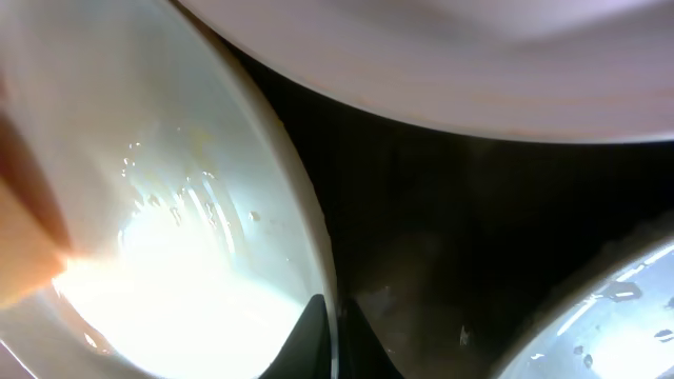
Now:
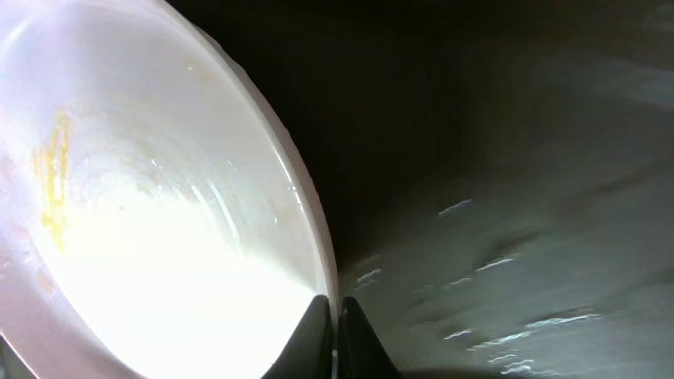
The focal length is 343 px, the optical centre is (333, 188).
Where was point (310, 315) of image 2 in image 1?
on the gripper
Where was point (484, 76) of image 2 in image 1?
moved
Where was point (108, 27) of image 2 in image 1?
out of view
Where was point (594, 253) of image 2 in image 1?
out of view
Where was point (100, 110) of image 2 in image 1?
out of view
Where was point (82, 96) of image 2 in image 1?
out of view
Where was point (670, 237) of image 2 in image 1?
out of view
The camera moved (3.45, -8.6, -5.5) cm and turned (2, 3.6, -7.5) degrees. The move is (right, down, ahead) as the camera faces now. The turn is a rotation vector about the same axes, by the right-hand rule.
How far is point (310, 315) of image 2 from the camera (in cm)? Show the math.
In image 1: it moves with the camera, so can't triangulate
Depth by eye ≈ 7.9 cm
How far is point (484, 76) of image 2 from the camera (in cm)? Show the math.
In image 1: it moved, so can't triangulate
Depth by eye ≈ 8.5 cm
